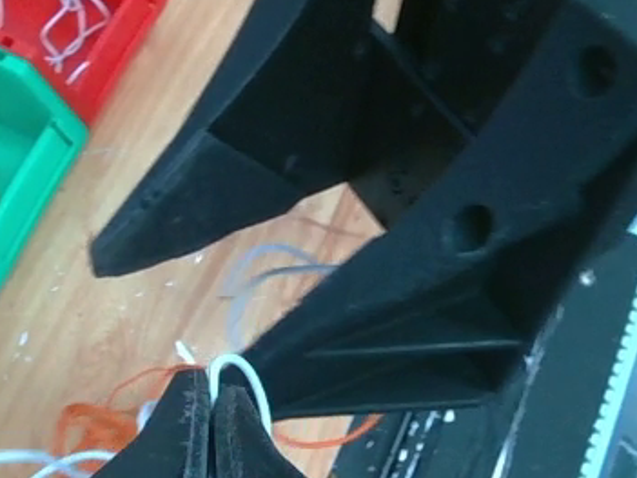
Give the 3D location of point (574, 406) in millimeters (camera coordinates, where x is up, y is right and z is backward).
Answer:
(-115, 173, -555)

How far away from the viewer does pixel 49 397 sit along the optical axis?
0.466 m

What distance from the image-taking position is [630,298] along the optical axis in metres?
0.597

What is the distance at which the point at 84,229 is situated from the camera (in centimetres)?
50.8

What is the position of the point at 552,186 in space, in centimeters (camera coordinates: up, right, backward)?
(0.8, 3.7, -13.4)

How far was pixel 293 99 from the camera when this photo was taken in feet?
0.632

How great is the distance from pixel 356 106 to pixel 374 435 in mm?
351

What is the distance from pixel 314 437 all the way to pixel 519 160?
1.290 feet

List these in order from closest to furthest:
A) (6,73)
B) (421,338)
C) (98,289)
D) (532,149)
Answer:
(532,149) → (421,338) → (6,73) → (98,289)

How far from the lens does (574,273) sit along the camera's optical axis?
0.513 ft

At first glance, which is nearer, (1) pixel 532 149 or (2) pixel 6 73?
(1) pixel 532 149

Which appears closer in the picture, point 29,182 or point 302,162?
point 302,162

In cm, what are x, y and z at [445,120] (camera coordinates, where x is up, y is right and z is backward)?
(2.6, 2.8, -18.3)

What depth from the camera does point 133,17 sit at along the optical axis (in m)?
0.529

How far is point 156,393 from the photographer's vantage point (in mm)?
485

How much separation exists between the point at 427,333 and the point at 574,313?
0.440 m

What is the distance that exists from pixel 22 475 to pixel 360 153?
33.8 cm

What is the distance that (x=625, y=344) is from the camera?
1.913 feet

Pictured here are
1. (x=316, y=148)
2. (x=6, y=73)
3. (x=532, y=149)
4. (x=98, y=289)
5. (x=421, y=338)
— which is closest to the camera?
(x=532, y=149)

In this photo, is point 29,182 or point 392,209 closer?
point 392,209

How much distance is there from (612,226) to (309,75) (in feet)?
0.257

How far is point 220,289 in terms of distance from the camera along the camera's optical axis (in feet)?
1.705

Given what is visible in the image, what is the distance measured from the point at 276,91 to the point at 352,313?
2.43 inches
